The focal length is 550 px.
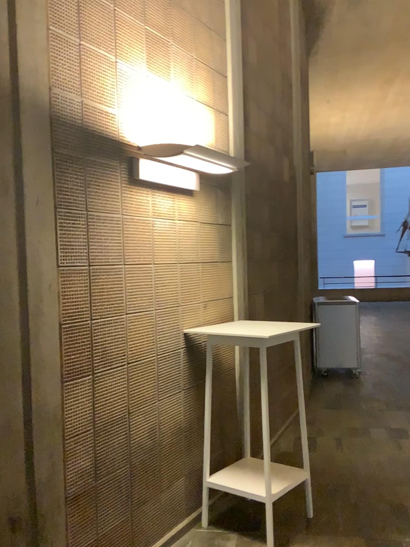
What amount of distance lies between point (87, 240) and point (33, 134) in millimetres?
535

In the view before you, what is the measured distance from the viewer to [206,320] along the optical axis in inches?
139

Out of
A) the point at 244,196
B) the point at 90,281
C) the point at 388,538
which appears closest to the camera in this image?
the point at 90,281

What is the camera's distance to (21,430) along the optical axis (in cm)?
217

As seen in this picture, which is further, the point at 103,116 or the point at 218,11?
the point at 218,11

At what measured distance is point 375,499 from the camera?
3466 mm

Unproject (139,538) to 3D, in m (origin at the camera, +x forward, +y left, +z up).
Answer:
(2.83, 0.34, -1.38)

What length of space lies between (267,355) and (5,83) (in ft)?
6.46

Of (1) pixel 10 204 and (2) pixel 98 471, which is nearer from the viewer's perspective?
(1) pixel 10 204

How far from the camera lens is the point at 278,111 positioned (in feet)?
15.9

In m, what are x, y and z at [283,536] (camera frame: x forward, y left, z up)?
(3.05, -0.44, -1.48)

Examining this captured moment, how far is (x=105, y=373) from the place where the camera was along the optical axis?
264 centimetres

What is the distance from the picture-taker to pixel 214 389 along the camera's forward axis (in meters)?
3.62

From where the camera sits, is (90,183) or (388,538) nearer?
(90,183)

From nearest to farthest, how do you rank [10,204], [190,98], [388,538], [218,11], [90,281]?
[10,204] < [90,281] < [388,538] < [190,98] < [218,11]

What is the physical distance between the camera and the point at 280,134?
4.84 meters

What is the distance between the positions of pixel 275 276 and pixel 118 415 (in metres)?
2.23

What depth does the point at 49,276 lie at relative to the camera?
2.30m

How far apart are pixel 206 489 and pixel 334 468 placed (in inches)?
44.1

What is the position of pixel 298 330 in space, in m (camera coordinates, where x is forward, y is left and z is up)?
(3.27, -0.57, -0.34)

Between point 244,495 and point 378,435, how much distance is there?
2.21 m

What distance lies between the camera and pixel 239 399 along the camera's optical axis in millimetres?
3625

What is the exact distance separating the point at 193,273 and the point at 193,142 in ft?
2.70
